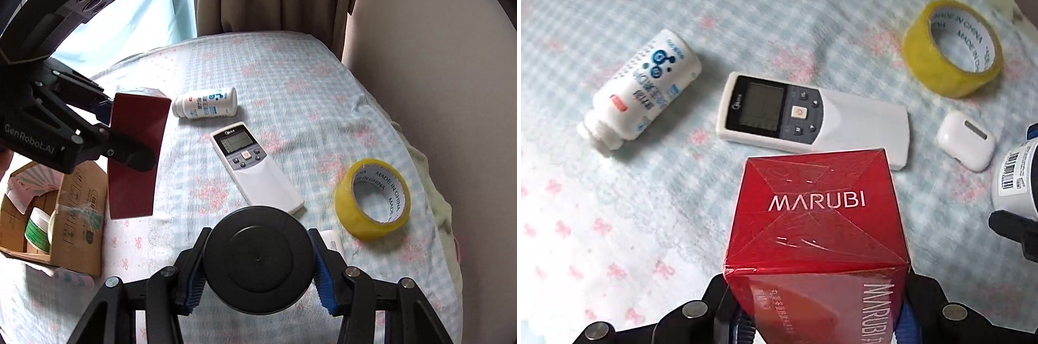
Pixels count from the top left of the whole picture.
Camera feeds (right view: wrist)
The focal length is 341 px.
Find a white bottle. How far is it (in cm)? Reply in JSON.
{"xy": [639, 94], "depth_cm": 23.8}
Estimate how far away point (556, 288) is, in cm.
22.2
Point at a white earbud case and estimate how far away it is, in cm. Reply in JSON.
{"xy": [967, 141], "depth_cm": 31.4}
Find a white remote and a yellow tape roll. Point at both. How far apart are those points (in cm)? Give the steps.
White remote: at (816, 116), depth ~ 27.8 cm
Yellow tape roll: at (953, 45), depth ~ 34.4 cm
Difference across the image ~ 17.7 cm
Depth difference = 34.4 - 27.8 = 6.6 cm
Straight-line distance = sqrt(difference across the image**2 + depth difference**2) = sqrt(17.7**2 + 6.6**2) = 18.9 cm
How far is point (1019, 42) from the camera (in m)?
0.362
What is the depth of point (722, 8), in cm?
31.3
